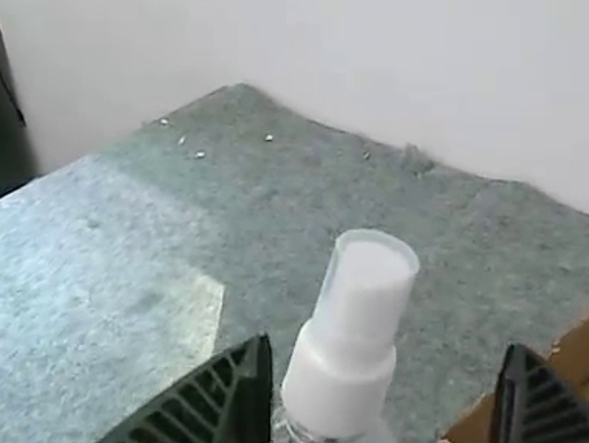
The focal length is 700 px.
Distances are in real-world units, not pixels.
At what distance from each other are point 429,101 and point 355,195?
11.4cm

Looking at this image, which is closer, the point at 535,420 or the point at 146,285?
the point at 535,420

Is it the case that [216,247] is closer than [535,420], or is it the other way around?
[535,420]

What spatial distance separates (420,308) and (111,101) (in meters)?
0.67

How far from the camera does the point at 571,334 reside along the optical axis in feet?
1.14

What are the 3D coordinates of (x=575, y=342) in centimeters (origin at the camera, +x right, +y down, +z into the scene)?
(14.4, 6.2, 35.1)

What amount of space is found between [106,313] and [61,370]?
4.7cm

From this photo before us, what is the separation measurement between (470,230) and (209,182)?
21.6 cm

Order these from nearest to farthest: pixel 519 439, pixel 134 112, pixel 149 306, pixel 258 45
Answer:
pixel 519 439, pixel 149 306, pixel 258 45, pixel 134 112

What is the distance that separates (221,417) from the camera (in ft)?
0.35

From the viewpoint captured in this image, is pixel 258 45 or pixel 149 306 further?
pixel 258 45

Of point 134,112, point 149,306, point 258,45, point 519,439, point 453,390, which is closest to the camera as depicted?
point 519,439

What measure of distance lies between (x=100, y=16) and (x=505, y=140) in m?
0.57

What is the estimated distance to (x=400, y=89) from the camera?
589 millimetres

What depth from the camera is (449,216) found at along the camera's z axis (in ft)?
1.60

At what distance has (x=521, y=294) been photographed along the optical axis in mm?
422

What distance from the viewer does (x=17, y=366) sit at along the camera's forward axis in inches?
17.23

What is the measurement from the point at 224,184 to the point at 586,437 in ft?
1.58

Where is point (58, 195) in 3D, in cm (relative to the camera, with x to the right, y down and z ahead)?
(-19.2, -2.2, 58.4)

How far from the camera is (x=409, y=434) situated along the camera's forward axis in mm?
357

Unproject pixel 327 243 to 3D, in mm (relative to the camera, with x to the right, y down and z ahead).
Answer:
(23, 15, 486)

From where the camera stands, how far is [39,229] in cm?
54.7

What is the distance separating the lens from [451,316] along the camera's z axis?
0.41m
